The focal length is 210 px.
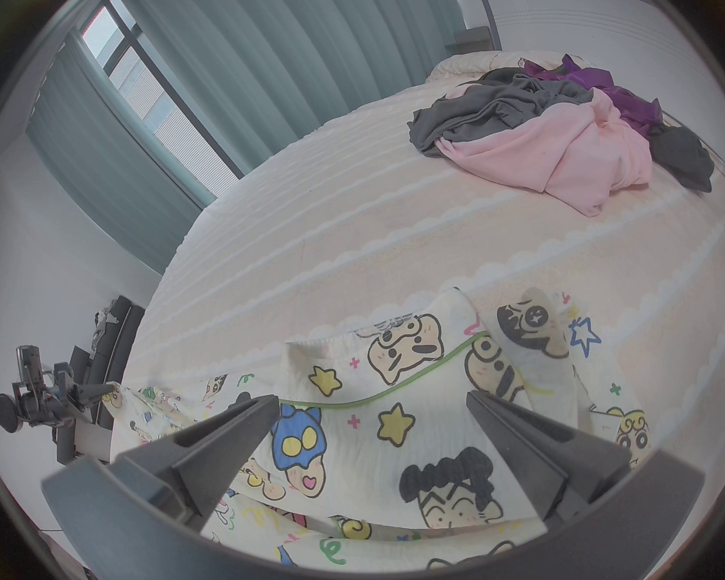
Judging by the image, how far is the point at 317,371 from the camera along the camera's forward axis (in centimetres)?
14.6

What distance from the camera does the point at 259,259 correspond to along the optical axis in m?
0.299

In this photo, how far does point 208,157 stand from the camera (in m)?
1.183

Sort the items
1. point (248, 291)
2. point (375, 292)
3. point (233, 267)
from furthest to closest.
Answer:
point (233, 267)
point (248, 291)
point (375, 292)

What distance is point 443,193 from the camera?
207 mm

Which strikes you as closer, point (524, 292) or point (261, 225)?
point (524, 292)

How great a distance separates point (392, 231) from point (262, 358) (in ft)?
0.600

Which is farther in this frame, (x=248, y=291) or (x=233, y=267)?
(x=233, y=267)

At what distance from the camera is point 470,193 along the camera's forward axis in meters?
0.191

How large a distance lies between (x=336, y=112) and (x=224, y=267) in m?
1.323

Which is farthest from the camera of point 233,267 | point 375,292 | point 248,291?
point 233,267

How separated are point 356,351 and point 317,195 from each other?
11.61 inches

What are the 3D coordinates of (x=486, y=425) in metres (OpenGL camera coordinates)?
(0.051, -0.056, -0.067)

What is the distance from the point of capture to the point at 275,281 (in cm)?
24.7

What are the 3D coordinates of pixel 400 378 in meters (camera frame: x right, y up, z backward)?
(0.024, -0.055, -0.120)

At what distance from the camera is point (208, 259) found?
44.4 cm

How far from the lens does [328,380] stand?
139mm

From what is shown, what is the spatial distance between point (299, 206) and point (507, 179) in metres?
0.316

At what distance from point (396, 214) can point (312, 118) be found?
1.402m

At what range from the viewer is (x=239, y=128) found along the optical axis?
103.9 centimetres

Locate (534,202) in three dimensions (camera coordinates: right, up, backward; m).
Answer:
(0.165, 0.085, -0.152)

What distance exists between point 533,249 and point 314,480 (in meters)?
0.231

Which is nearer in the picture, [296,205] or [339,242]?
[339,242]
